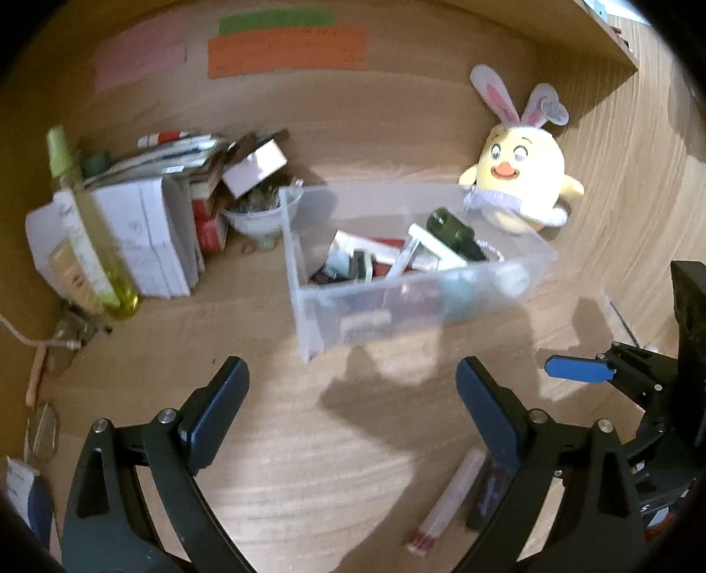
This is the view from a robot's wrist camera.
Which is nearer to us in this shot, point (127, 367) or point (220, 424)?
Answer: point (220, 424)
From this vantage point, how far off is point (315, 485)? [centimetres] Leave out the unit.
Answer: 14.0
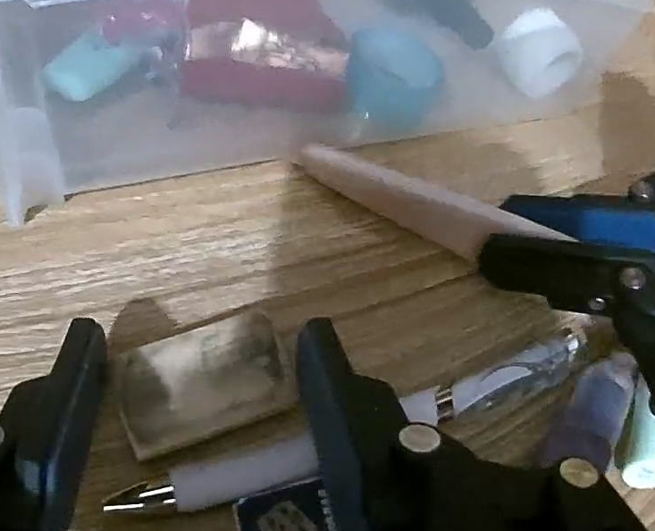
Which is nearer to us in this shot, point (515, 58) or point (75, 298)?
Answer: point (75, 298)
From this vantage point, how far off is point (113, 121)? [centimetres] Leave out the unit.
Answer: 12.7
